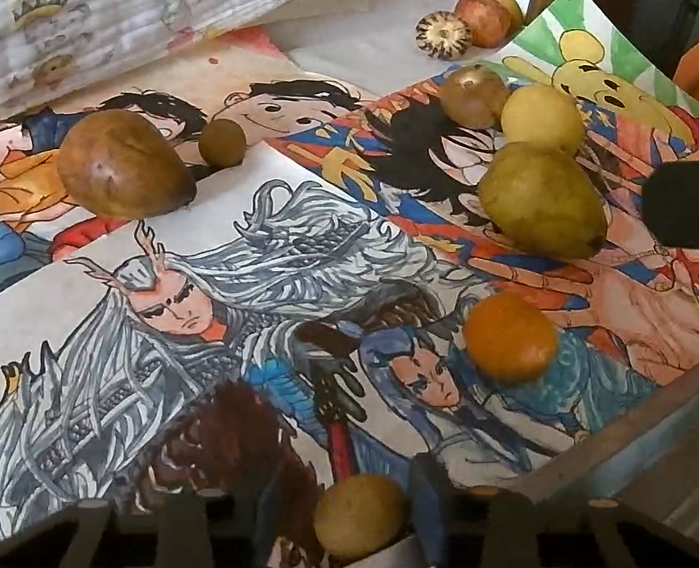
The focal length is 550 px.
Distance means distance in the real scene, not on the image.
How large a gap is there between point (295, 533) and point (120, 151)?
0.174 m

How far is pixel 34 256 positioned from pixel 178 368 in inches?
4.03

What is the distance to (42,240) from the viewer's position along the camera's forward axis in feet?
0.758

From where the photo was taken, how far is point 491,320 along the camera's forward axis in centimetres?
20.1

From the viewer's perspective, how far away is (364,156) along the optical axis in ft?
1.044

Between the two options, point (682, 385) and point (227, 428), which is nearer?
point (227, 428)

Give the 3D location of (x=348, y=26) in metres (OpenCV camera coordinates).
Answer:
(-0.001, -0.249, 0.482)

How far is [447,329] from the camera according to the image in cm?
22.1

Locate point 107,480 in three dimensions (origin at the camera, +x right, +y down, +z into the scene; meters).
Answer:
(-0.074, 0.058, 0.146)

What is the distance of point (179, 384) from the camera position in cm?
18.0

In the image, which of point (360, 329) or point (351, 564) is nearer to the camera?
point (351, 564)

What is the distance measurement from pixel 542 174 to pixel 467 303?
74 mm

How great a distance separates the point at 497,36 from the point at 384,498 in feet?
1.725

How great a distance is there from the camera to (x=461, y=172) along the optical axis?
326mm

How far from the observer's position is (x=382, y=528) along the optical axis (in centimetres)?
13.9

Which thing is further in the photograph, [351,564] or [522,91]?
[522,91]

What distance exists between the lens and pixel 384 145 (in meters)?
0.333

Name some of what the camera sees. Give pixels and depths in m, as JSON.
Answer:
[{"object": "small yellowish fruit", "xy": [360, 515], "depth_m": 0.140}]
